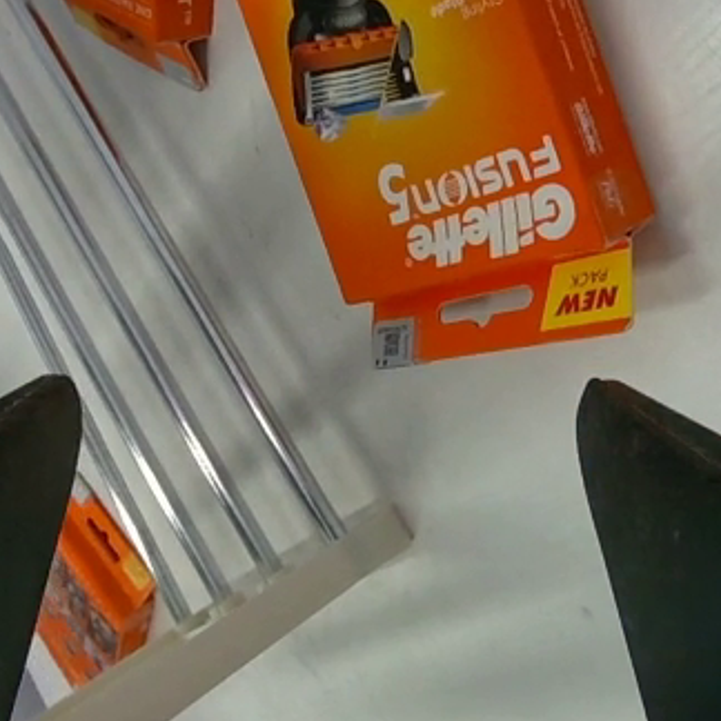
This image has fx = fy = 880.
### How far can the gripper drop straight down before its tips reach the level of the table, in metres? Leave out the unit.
0.116

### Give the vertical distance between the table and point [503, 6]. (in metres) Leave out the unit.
0.024

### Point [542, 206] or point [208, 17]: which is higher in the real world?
point [542, 206]

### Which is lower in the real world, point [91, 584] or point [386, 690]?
point [386, 690]

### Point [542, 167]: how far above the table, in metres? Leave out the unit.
0.025

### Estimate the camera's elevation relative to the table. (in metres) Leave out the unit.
0.202

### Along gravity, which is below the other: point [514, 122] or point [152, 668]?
point [514, 122]

